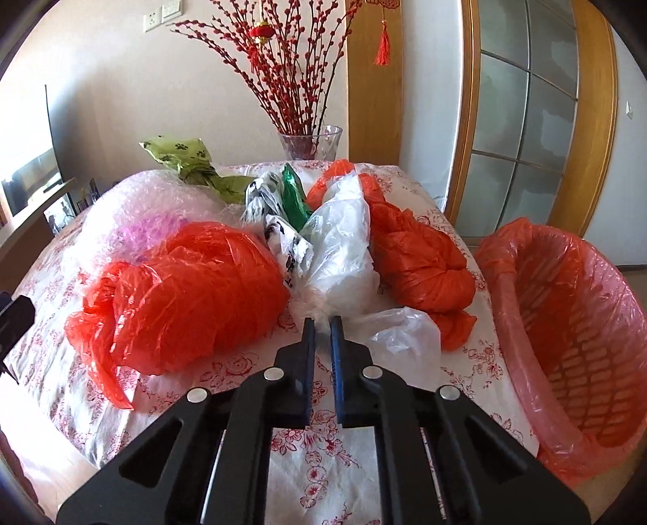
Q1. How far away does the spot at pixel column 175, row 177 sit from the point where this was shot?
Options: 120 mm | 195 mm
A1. 195 mm

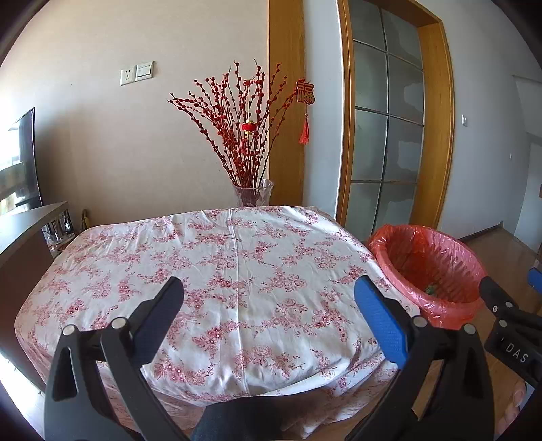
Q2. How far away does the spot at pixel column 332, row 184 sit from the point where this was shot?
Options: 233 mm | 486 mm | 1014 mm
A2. 1014 mm

